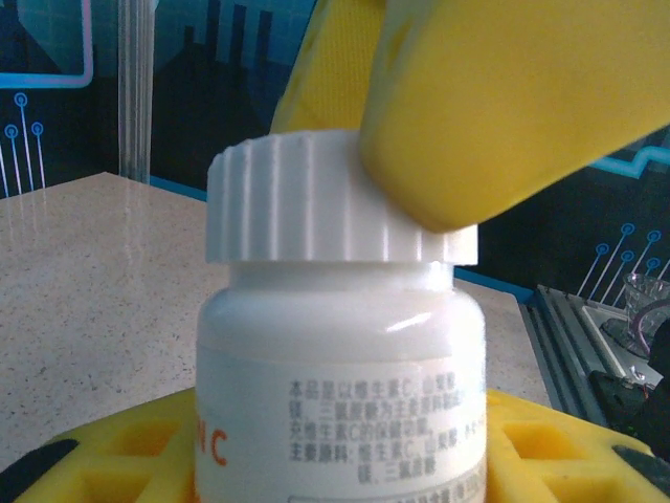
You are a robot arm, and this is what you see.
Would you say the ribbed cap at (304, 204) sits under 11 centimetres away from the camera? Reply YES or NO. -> YES
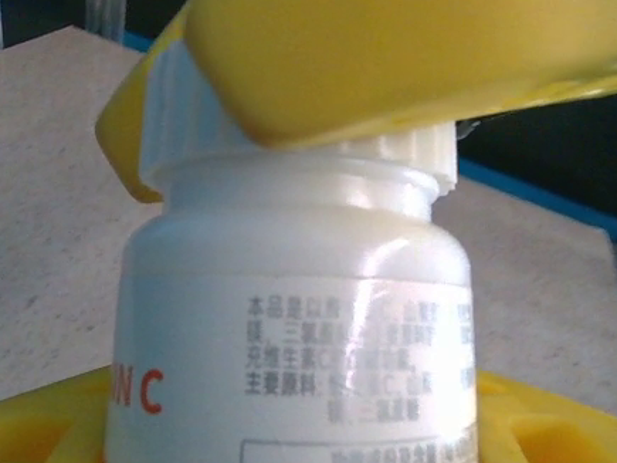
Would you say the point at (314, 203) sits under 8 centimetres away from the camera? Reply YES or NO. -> YES
